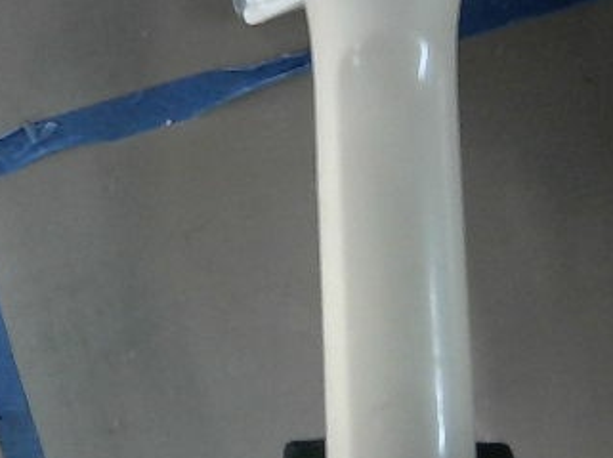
Which is the closer of the two, the surface at (176, 413) or the surface at (407, 416)? Answer in a sentence. Answer: Between the surface at (176, 413) and the surface at (407, 416), the lens is nearest to the surface at (407, 416).
Would you say the surface at (258, 189) lies more than 20 inches from where the camera is? True or false? Answer: false
By what amount is the surface at (232, 189) deeper than the surface at (417, 155)? Answer in a sentence. Answer: The distance from the camera to the surface at (232, 189) exceeds that to the surface at (417, 155) by 3.1 inches.
